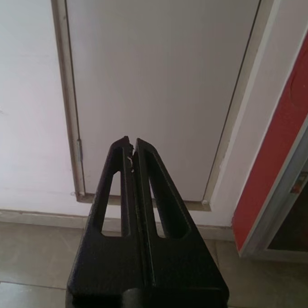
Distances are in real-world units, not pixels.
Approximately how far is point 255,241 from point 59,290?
75.5 cm

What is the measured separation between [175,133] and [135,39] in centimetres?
35.1

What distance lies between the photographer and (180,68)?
0.91 m

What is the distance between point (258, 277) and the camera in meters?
1.26

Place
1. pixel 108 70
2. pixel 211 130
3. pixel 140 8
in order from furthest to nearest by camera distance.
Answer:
pixel 211 130 > pixel 108 70 > pixel 140 8

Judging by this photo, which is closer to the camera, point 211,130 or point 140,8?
point 140,8

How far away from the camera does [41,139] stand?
3.355ft

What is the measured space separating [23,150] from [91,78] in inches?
15.56

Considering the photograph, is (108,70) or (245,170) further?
(245,170)

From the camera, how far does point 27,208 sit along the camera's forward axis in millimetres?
1266

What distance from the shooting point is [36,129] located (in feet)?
3.27

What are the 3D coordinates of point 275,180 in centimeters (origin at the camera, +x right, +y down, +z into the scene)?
(34.6, 7.8, 92.7)

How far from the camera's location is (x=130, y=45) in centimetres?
85.8

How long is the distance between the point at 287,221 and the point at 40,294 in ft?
3.05

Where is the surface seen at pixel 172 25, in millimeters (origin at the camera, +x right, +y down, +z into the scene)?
(46, -351, 830)

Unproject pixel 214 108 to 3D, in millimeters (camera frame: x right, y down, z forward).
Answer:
(187, -147, 1000)

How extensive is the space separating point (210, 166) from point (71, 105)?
1.839 feet

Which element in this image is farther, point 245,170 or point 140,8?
point 245,170

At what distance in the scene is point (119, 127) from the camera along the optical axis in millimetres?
1037

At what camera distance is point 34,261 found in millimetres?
1187

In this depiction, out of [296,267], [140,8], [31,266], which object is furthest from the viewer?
[296,267]

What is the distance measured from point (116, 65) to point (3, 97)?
38.7cm

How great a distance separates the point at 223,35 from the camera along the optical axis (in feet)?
2.81
